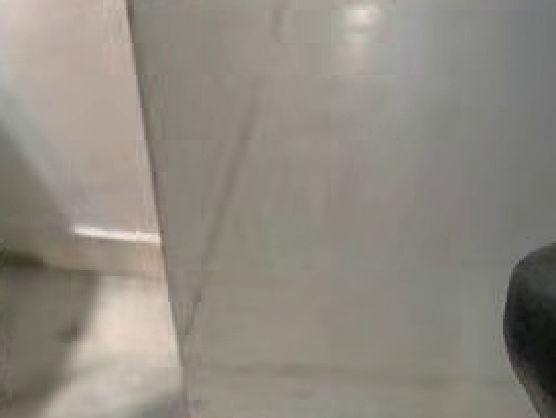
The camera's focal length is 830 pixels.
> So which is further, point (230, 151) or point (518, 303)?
point (230, 151)
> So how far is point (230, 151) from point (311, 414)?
304mm
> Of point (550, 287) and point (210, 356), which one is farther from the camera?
point (210, 356)
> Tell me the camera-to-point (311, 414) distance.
826mm
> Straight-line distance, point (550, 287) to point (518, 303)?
8mm
